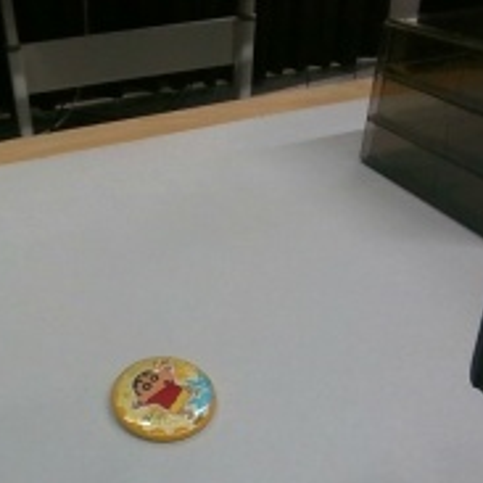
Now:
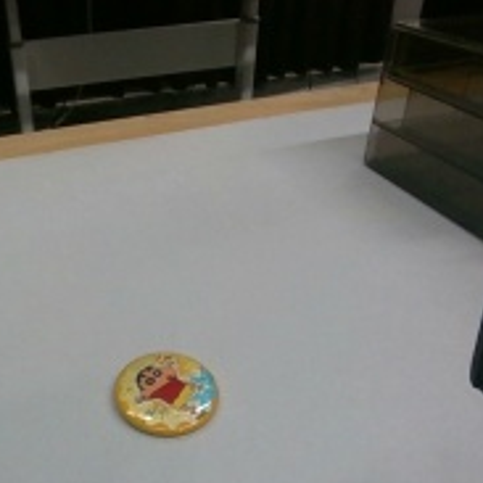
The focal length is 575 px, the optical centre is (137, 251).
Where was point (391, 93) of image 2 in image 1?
[386, 90]
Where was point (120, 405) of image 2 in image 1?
[117, 410]
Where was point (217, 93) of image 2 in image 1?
[216, 91]
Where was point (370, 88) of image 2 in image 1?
[366, 84]
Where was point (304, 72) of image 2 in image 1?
[303, 68]
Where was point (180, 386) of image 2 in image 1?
[177, 391]
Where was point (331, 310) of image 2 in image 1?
[328, 309]
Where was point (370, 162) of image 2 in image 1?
[367, 159]
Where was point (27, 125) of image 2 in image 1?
[26, 128]
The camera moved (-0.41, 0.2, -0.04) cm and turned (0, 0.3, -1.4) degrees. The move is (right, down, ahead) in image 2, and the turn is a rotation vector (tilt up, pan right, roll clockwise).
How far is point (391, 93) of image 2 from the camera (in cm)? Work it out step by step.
In image 1: (386, 90)
Lens distortion: small
With the camera's turn undone = (386, 90) rotated by (0, -0.3, 1.4) degrees = (386, 96)
Shift in x = 386 - 391 = -5 px, too small to triangulate
Depth ~ 38.8 cm
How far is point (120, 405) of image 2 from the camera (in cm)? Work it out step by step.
In image 1: (117, 410)
Lens distortion: small
With the camera's turn undone = (117, 410) rotated by (0, -0.3, 1.4) degrees = (110, 409)
Shift in x = 110 - 120 = -10 px
Pixels from centre = 110 - 137 = -27 px
Depth = (focal length * move right - pixels from centre * move ahead) / shift = (575 * (-0.41) - (-27) * (-0.04)) / (-10) = (-235.75 - 1.08) / (-10) = -236.83 / (-10) = 23.7 cm
